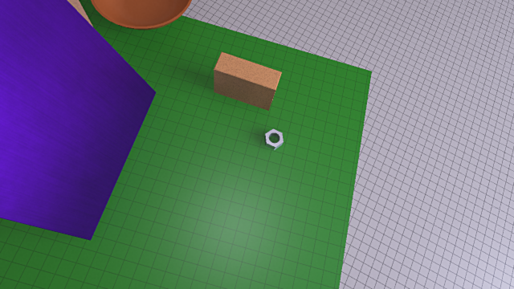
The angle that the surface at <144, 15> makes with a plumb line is 90 deg.
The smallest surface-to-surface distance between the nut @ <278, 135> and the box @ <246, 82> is 2.7 cm.
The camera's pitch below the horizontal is 68 deg.
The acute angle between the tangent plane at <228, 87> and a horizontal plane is 90 deg.
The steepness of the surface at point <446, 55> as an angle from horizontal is 0 deg.
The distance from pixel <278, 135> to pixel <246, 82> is 7.0 cm.
